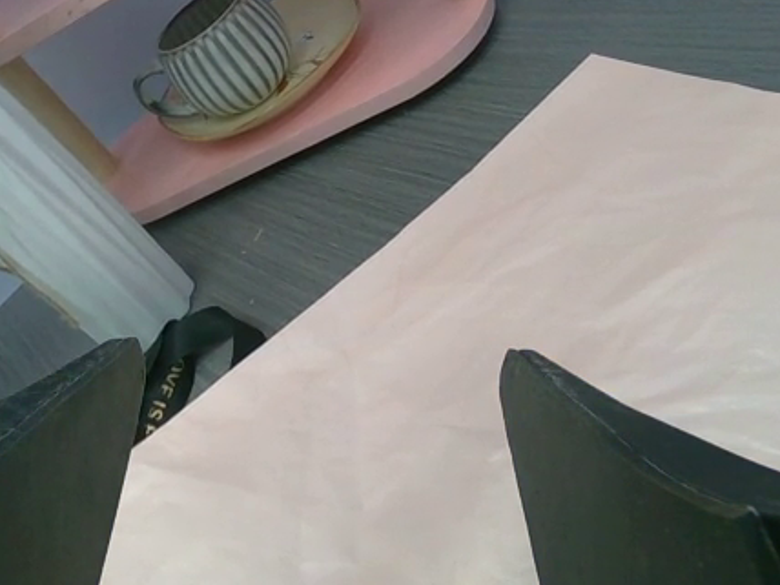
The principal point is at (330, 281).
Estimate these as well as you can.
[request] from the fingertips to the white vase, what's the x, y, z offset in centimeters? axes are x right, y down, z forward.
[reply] -17.2, -5.5, 27.6
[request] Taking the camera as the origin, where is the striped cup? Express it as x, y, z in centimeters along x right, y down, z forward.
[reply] -7.8, -17.0, 52.4
